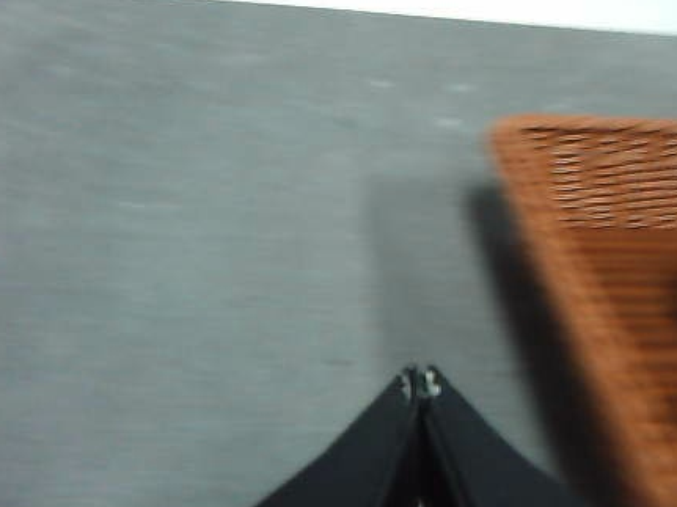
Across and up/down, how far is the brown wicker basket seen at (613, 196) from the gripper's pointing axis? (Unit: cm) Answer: 10.9 to the right, 4.3 down
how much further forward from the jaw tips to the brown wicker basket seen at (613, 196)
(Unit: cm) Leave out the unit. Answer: 27.2
